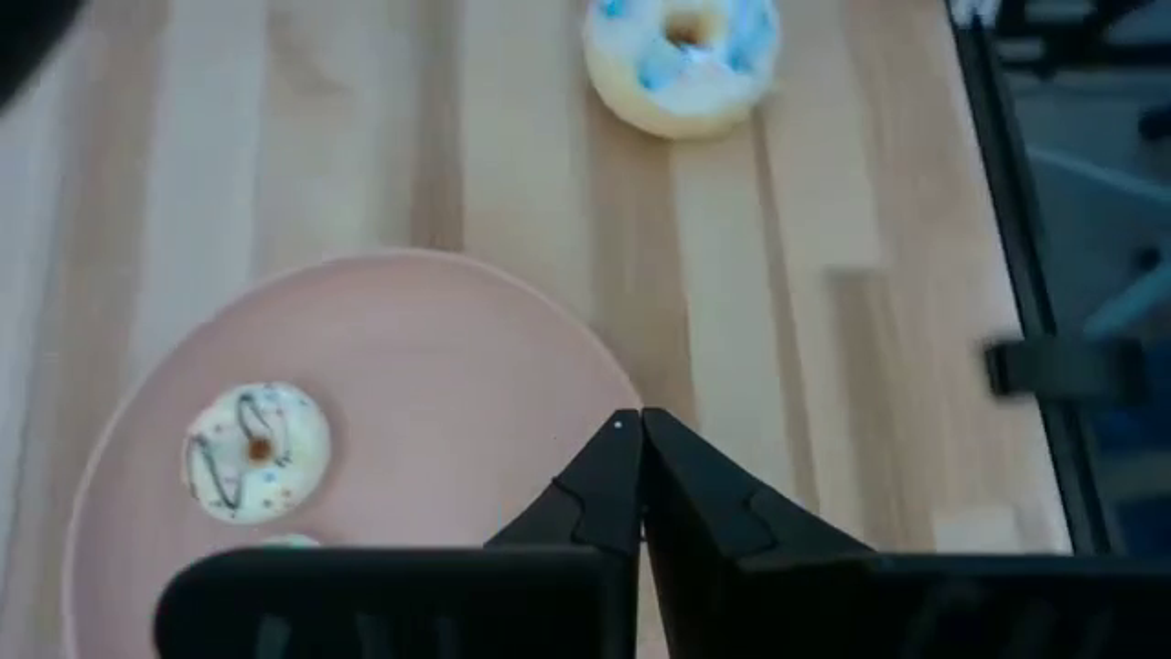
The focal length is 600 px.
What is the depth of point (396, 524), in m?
0.214
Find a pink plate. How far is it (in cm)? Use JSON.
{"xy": [465, 383], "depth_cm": 22.3}
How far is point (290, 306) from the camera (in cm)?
21.5
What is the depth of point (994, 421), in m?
0.238
